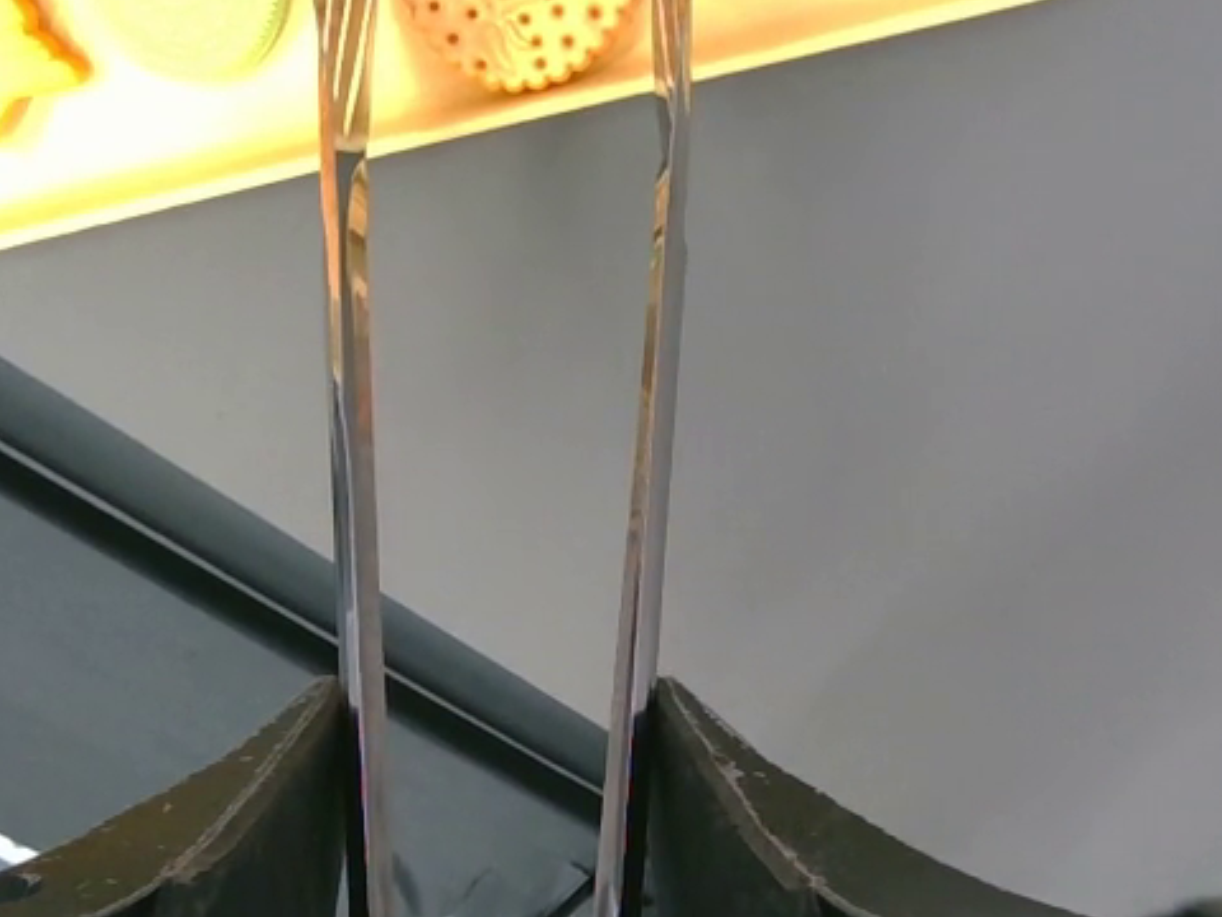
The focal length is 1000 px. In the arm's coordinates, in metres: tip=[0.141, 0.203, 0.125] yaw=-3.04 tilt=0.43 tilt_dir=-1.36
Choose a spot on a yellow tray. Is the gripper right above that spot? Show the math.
Yellow tray: at (133, 143)
Going straight down, the gripper lands at: (525, 439)
Error right in the picture: about -0.089 m
Error up in the picture: about 0.069 m
Picture right, in the arm's axes = (cos(yaw), sin(yaw)) = (cos(-3.04), sin(-3.04)) = (-0.995, -0.101)
Picture up, in the arm's axes = (-sin(yaw), cos(yaw)) = (0.101, -0.995)
Move = error right * picture right + error up * picture up = -0.089 * (-0.995, -0.101) + 0.069 * (0.101, -0.995) = (0.096, -0.060) m
Target = tip + move = (0.141, 0.203) + (0.096, -0.060) = (0.237, 0.143) m
Distance to move = sqrt(0.096^2 + (-0.060)^2) = 0.113 m
Lined up (within 0.02 m)? 0.113 >= 0.02, so no
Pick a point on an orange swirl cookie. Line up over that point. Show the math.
Orange swirl cookie: at (518, 14)
Going straight down, the gripper lands at: (525, 439)
Error right in the picture: about -0.003 m
Error up in the picture: about 0.096 m
Picture right, in the arm's axes = (cos(yaw), sin(yaw)) = (cos(-3.04), sin(-3.04)) = (-0.995, -0.101)
Picture up, in the arm's axes = (-sin(yaw), cos(yaw)) = (0.101, -0.995)
Move = error right * picture right + error up * picture up = -0.003 * (-0.995, -0.101) + 0.096 * (0.101, -0.995) = (0.013, -0.095) m
Target = tip + move = (0.141, 0.203) + (0.013, -0.095) = (0.154, 0.108) m
Distance to move = sqrt(0.013^2 + (-0.095)^2) = 0.096 m
Lined up already (within 0.02 m)? 0.096 >= 0.02, so no
